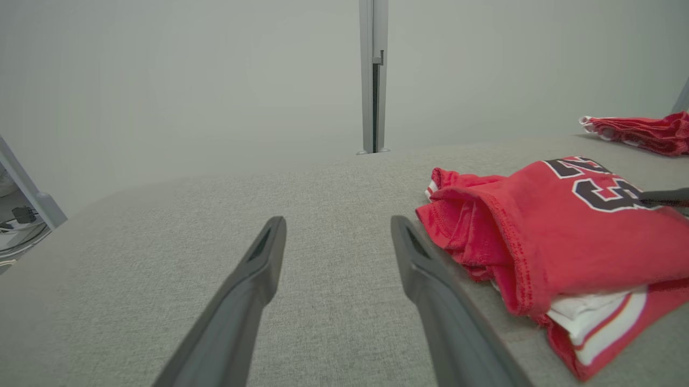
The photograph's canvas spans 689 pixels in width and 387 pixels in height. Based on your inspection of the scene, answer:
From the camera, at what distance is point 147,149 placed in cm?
72.6

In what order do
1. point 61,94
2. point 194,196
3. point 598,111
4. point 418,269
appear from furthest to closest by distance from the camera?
point 598,111 > point 61,94 > point 194,196 > point 418,269

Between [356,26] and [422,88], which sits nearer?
[356,26]

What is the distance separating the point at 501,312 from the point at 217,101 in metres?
0.754

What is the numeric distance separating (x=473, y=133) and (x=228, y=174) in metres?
0.722

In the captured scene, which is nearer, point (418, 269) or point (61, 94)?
point (418, 269)

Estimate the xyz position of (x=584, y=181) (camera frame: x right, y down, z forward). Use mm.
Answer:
(224, -22, 239)

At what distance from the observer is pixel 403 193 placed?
32.2 centimetres

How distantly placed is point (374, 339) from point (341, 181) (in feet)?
0.741

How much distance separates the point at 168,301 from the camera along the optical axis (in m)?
0.215

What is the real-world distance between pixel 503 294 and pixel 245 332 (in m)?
0.177

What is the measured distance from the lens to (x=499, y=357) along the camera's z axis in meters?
0.053

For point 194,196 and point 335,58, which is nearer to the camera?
point 194,196

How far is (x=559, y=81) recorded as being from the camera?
2.441 ft

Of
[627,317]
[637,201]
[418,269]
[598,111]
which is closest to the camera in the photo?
[418,269]

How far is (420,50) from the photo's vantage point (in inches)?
26.69

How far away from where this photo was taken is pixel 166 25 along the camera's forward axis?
58.4 cm

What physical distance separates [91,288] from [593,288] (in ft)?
1.322

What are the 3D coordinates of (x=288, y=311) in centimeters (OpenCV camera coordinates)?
(-4.2, 8.1, 19.9)

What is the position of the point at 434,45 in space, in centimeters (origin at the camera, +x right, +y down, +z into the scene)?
(23.3, -41.3, 67.4)

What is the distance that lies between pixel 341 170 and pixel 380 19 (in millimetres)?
469

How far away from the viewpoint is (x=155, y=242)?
28.4 centimetres

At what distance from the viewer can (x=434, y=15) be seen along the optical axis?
0.636m
